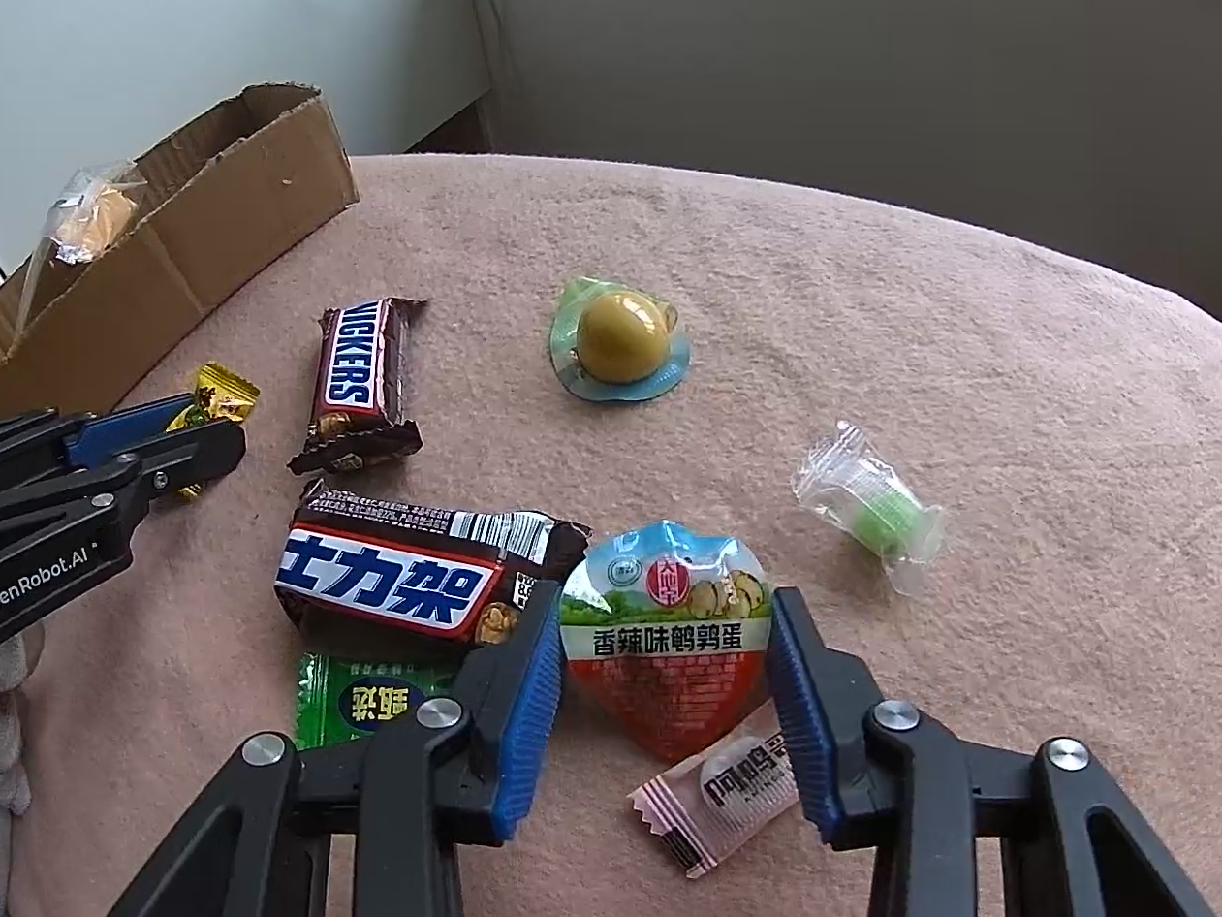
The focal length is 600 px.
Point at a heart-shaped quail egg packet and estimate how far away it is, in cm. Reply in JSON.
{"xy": [666, 643], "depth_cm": 10.8}
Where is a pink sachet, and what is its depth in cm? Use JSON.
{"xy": [734, 793], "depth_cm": 10.3}
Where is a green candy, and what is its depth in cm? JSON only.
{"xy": [365, 701], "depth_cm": 11.3}
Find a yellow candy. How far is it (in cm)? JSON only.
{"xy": [220, 395], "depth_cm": 16.9}
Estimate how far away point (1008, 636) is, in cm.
11.6
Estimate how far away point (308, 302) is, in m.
0.208
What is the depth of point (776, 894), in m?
0.090
